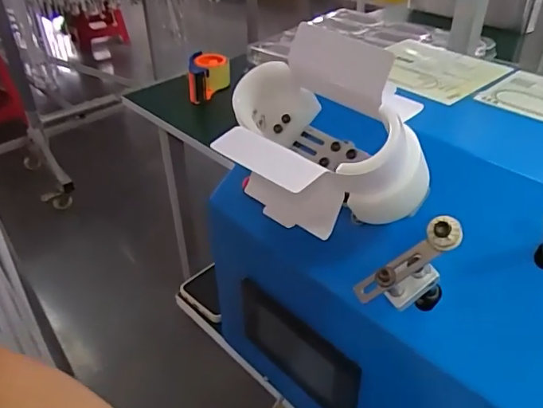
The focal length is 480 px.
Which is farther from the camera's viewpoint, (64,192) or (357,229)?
(64,192)

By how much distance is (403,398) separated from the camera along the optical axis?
0.437 meters

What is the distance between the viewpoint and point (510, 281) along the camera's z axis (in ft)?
0.999

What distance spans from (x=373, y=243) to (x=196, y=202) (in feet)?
3.109

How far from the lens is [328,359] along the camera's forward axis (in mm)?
387

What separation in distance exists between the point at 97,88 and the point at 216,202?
2552 millimetres

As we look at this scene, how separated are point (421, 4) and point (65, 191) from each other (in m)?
1.527

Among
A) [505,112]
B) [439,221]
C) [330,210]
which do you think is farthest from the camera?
[505,112]

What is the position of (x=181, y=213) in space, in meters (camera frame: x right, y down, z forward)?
(-0.243, 0.027, 1.306)

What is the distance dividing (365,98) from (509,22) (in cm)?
141.4

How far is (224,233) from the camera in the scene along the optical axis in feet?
1.499

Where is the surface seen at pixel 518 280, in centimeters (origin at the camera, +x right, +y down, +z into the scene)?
(15.6, 4.8, 30.3)

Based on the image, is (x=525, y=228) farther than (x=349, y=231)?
No

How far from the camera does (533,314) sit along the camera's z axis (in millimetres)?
294

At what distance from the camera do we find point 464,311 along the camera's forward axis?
313 millimetres

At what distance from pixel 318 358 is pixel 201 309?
0.793 ft

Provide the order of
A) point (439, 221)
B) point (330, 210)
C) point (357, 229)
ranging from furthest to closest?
point (357, 229)
point (330, 210)
point (439, 221)

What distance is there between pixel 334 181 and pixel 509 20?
1426mm

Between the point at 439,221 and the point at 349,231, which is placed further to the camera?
the point at 349,231

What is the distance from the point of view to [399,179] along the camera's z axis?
0.281 meters

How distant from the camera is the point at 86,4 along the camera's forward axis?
69.93 inches

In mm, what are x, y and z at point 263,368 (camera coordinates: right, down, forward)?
(-9, 175, 513)

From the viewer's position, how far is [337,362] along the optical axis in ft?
1.252
